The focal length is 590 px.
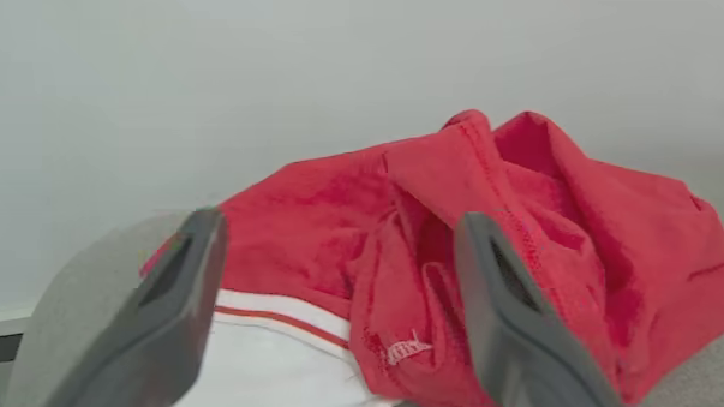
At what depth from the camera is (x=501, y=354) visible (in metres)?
0.086

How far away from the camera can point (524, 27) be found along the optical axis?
25.96 inches

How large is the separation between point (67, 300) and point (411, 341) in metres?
0.210

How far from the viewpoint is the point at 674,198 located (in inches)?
10.47

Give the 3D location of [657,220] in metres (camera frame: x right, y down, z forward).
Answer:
(0.119, 0.007, 0.239)

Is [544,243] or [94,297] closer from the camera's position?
[544,243]

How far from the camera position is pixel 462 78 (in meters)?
0.673

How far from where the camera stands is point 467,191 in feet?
0.727

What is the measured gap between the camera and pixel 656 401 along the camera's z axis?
0.833 feet

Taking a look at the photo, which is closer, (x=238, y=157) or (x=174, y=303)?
(x=174, y=303)

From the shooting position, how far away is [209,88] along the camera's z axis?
23.06 inches

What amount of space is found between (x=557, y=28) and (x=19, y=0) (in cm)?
55.1

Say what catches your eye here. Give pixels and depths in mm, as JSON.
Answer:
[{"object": "clothing", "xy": [638, 276], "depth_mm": 214}]

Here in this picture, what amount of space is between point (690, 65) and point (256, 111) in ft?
1.870

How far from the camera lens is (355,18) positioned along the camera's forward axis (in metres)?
0.594

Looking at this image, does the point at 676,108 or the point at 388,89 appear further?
the point at 676,108

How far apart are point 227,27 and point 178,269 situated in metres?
0.509

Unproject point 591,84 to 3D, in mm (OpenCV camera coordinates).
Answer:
(286, -150, 736)
